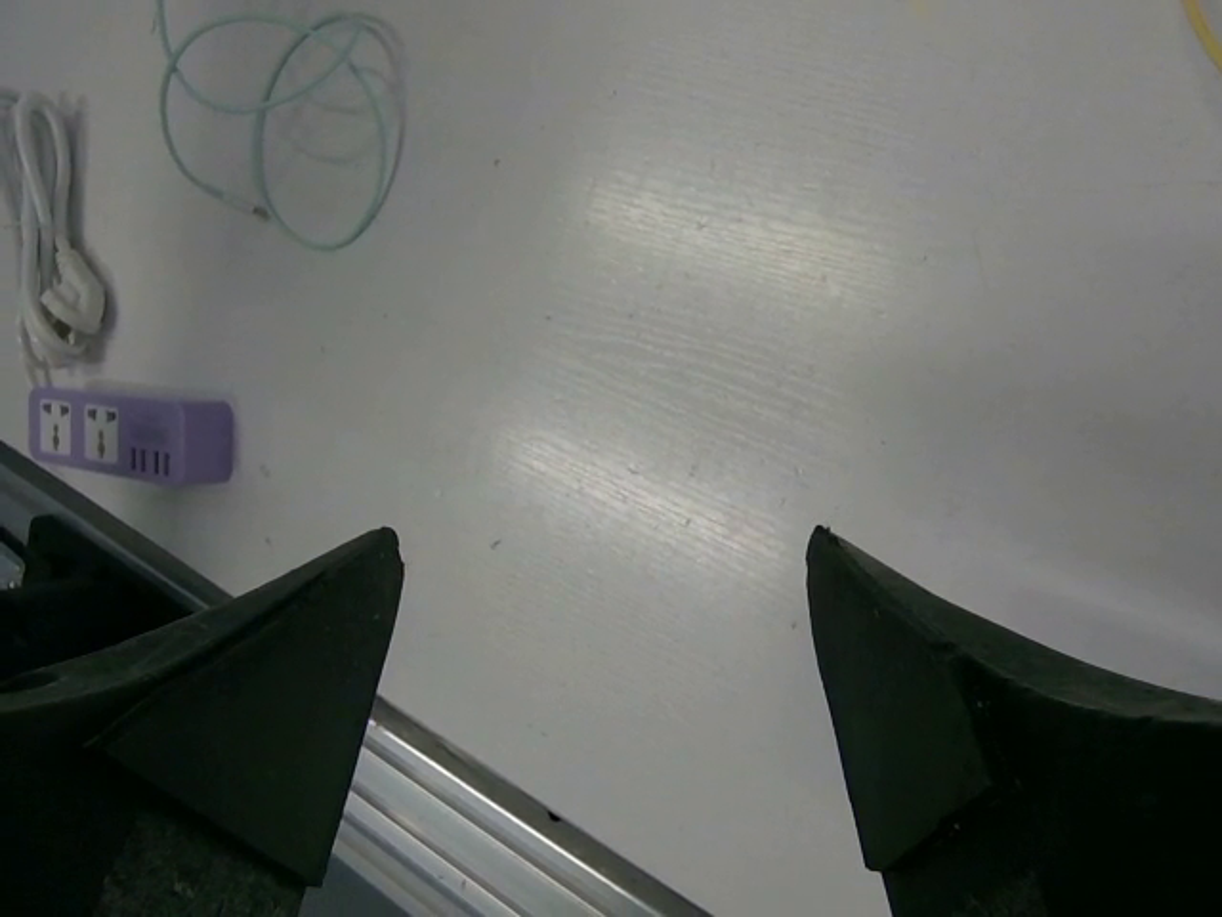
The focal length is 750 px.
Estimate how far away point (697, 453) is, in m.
0.315
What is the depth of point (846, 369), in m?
0.286
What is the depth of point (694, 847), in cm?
32.7
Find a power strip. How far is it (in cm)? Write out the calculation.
Location: (146, 438)
Endpoints: (127, 477), (134, 393)
Apparent span = sqrt((134 - 127)**2 + (477 - 393)**2) = 84 px
Real span ~ 5.0 cm
Depth = focal length * real span / apparent span = 750 * 5.0 / 84 = 44.6 cm
